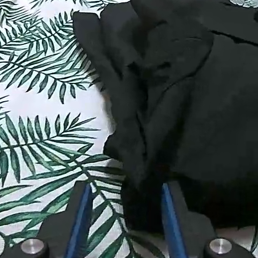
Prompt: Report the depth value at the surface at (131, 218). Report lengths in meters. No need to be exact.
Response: 0.17 m

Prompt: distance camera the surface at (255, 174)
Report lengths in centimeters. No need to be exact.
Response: 16 cm

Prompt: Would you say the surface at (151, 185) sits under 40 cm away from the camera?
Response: yes

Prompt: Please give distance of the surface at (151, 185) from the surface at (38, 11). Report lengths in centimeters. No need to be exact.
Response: 34 cm

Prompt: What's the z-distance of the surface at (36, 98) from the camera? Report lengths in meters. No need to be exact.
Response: 0.27 m

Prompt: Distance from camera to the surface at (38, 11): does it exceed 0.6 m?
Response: no

